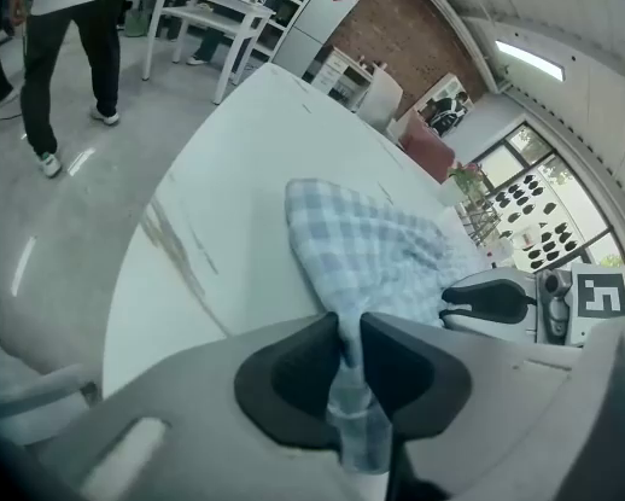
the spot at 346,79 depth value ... 2.38 meters
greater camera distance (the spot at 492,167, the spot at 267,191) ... the spot at 492,167
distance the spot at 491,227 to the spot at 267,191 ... 3.74 meters
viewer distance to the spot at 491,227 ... 2.23 meters
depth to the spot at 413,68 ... 2.04 meters
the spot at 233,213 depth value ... 0.12 meters
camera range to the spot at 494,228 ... 2.25 meters
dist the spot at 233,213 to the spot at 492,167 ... 4.54 meters
